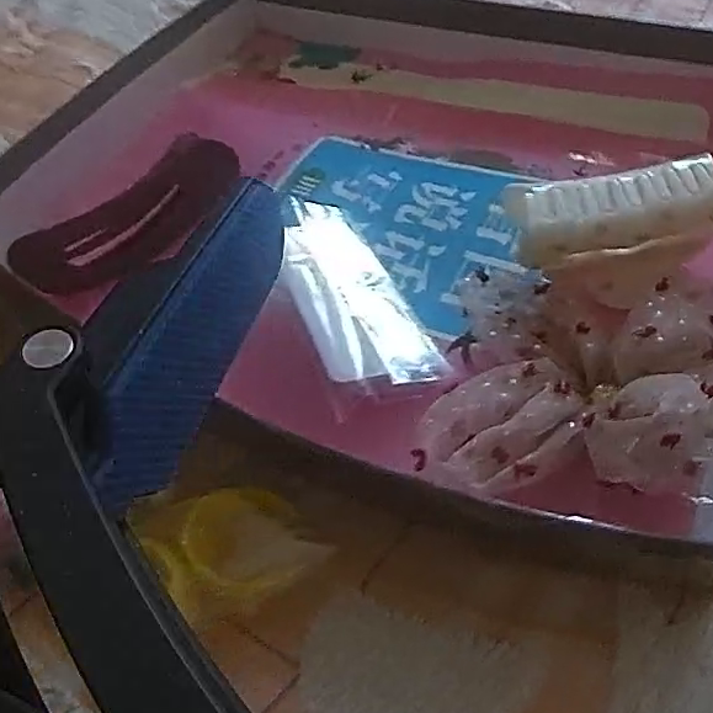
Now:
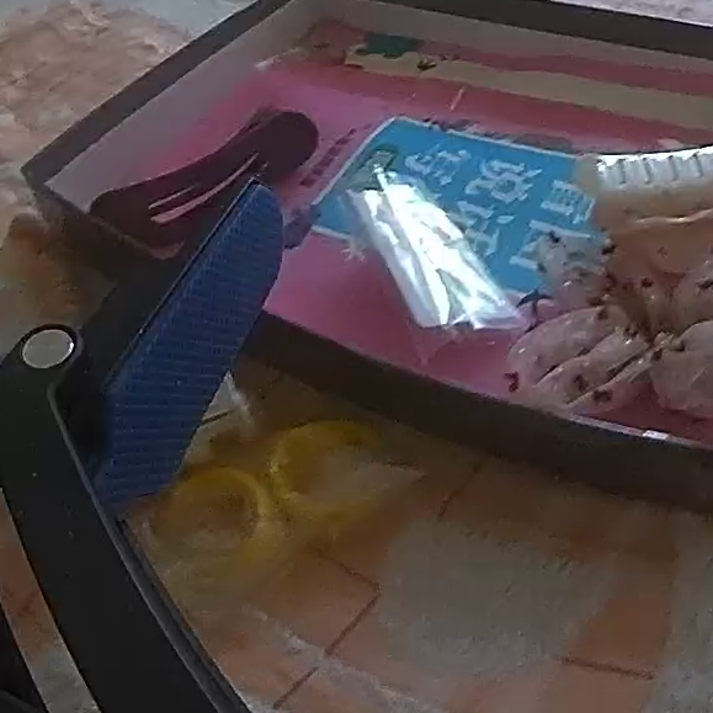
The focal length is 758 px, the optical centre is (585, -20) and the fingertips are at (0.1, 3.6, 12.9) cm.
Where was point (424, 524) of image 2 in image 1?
[346, 599]
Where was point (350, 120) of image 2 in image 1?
[278, 141]
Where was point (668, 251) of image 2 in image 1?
[613, 284]
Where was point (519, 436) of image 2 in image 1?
[439, 509]
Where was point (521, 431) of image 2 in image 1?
[439, 506]
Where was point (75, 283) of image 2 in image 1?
out of view
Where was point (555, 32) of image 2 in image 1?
[497, 35]
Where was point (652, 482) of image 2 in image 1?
[587, 557]
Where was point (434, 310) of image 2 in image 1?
[349, 364]
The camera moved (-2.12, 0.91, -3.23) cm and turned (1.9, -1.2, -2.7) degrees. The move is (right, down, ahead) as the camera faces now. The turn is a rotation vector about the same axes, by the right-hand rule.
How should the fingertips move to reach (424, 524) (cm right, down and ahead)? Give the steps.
Same point in image 1: (346, 599)
Lens distortion: too large to triangulate
Estimated depth ≈ 16.7 cm
Right of the camera ≈ -4.5 cm
Down from the camera ≈ 15.2 cm
From the fingertips = (right, down, depth) - fingertips = (-4.5, 15.2, 16.7) - (0.1, 3.6, 12.9) = (-4.6, 11.6, 3.8) cm
Would closing now pinch that exact spot? no
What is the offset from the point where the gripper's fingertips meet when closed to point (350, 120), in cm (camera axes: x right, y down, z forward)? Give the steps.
Same point in image 1: (278, 141)
Lens distortion: too large to triangulate
Estimated depth ≈ 34.6 cm
Right of the camera ≈ -11.2 cm
Down from the camera ≈ 6.7 cm
From the fingertips = (right, down, depth) - fingertips = (-11.2, 6.7, 34.6) - (0.1, 3.6, 12.9) = (-11.3, 3.1, 21.7) cm
Would closing now pinch that exact spot? no
